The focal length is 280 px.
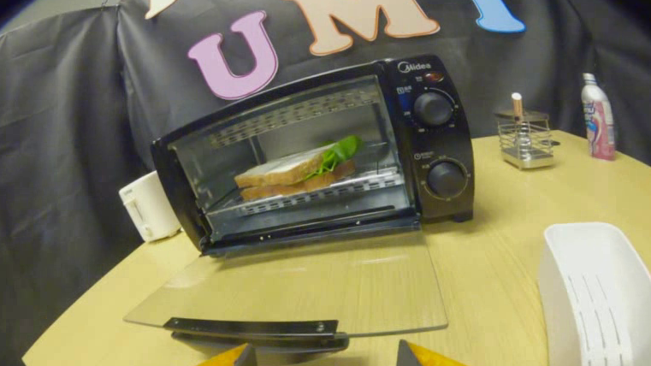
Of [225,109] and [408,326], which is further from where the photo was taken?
[225,109]

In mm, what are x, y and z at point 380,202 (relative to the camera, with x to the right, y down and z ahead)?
(60, 23, 303)

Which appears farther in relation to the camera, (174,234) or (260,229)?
(174,234)

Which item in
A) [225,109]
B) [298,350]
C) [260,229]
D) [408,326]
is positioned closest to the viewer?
[298,350]

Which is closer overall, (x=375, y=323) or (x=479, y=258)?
(x=375, y=323)

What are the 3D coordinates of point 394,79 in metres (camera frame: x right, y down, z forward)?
(0.060, -0.111, 0.233)

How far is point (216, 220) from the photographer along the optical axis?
0.34m

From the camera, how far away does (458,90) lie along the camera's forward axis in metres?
0.64

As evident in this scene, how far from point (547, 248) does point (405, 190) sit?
16.5 cm

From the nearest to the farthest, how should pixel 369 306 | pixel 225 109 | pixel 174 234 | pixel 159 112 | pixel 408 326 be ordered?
pixel 408 326 → pixel 369 306 → pixel 225 109 → pixel 174 234 → pixel 159 112

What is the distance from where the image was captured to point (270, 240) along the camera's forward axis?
319mm

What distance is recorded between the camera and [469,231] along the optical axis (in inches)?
10.35

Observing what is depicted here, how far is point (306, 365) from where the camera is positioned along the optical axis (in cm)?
14.1

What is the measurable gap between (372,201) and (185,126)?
0.24 m

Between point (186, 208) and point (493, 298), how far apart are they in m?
0.34

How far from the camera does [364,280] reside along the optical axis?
0.23 metres

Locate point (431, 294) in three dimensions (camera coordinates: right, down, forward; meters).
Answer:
(0.080, 0.092, 0.182)

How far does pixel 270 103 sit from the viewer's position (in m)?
0.28

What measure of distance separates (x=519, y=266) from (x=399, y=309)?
0.358 feet

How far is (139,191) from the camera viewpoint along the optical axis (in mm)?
539

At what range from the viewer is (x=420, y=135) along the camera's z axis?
0.25 meters

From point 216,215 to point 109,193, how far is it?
74.1 centimetres

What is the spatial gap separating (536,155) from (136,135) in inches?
46.96
